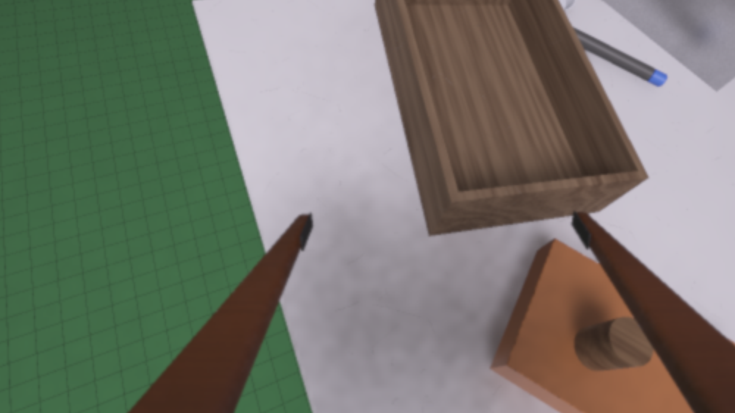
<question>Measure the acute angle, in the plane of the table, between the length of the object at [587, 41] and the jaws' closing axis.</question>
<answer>28°</answer>
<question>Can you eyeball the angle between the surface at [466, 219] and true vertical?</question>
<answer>0°</answer>
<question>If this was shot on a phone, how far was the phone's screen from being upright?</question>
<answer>66°</answer>
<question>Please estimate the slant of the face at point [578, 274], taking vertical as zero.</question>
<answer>90°</answer>
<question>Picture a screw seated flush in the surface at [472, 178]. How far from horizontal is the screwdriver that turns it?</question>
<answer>90°</answer>
